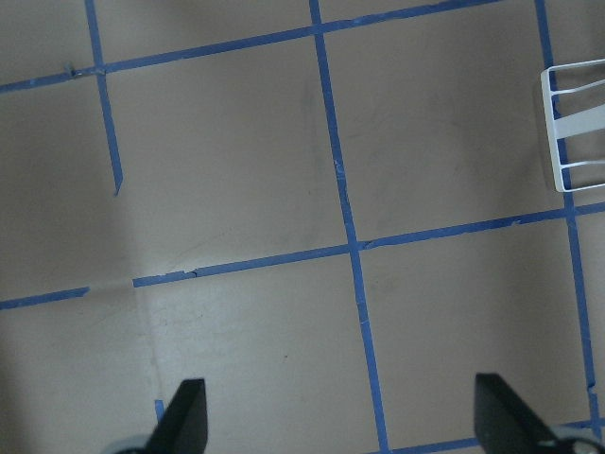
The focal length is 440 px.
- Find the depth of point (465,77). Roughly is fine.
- roughly 19 in
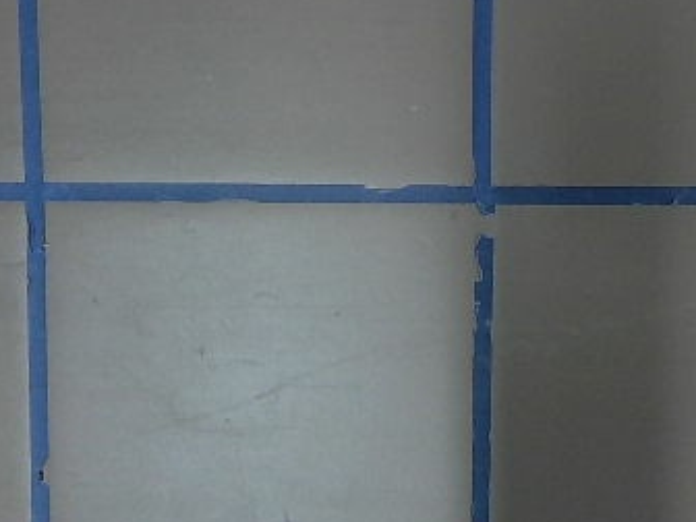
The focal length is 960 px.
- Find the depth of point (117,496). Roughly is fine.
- roughly 22 in
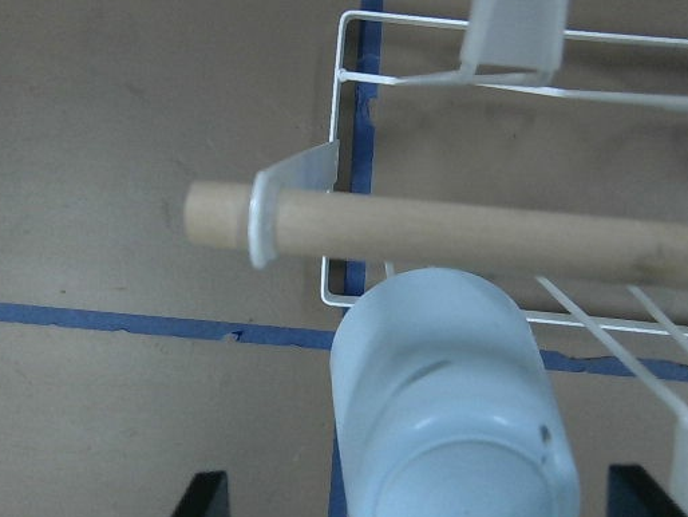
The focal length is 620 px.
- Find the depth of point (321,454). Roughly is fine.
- roughly 13 in
